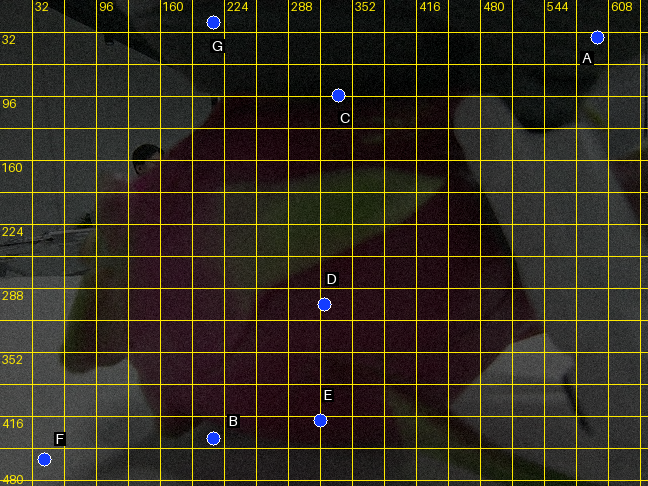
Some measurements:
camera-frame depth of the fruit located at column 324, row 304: 9.7 centimeters
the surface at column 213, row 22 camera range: 7.3 centimeters
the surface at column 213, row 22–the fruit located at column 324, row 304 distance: 5.6 centimeters
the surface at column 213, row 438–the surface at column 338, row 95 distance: 11.0 centimeters
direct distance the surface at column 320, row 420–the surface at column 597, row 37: 9.3 centimeters
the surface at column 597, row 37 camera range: 6.3 centimeters
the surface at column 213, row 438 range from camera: 14.5 centimeters
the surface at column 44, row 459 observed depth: 13.8 centimeters
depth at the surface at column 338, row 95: 9.4 centimeters
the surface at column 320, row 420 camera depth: 11.1 centimeters
